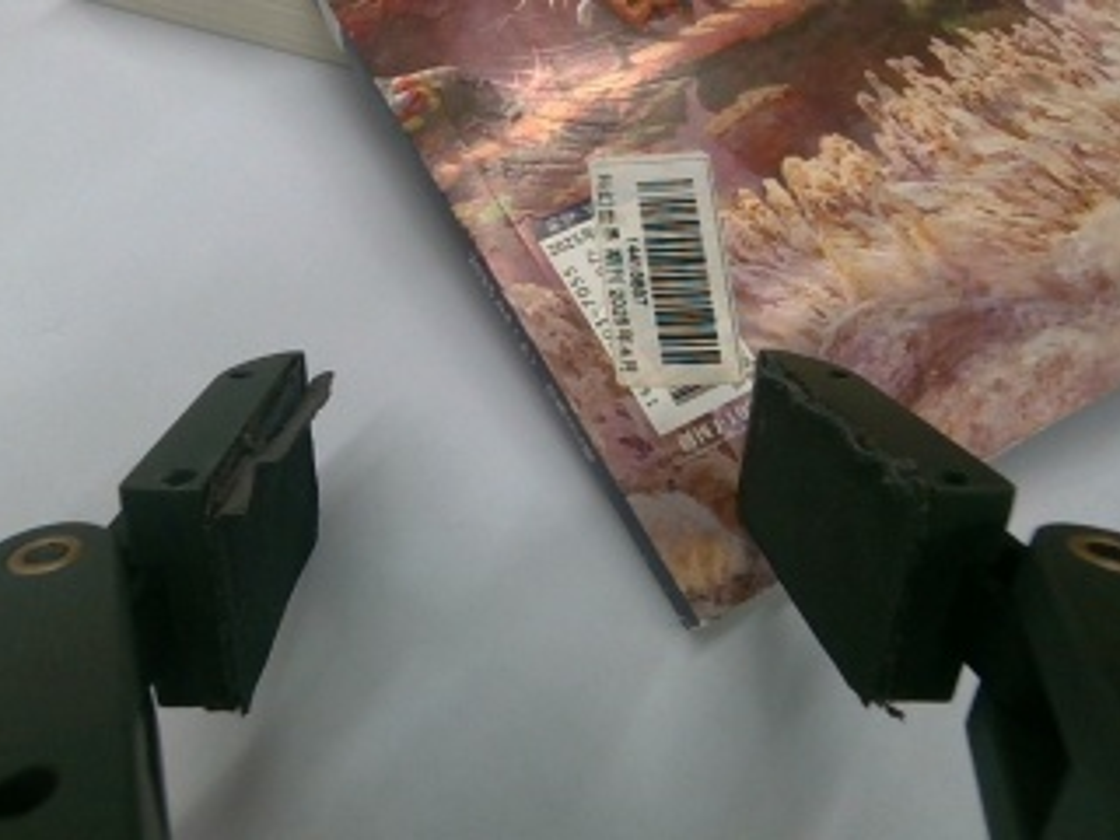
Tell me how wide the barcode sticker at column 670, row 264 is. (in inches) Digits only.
0.7
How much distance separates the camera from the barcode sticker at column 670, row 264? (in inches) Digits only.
4.3
